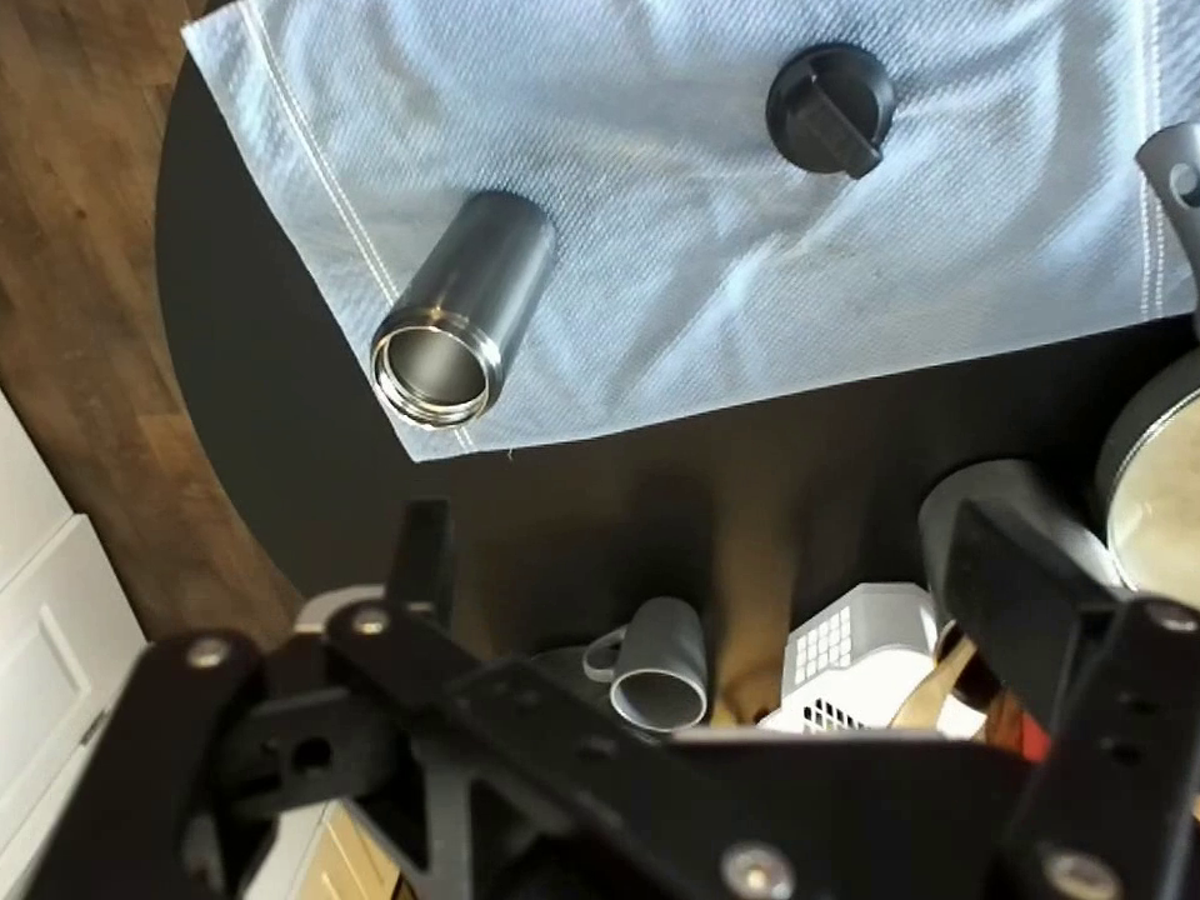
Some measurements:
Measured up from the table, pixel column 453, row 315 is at 19.7 cm.
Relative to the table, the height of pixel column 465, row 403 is 20.0 cm.
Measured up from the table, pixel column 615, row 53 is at 0.0 cm.
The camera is 65.5 cm above the table.
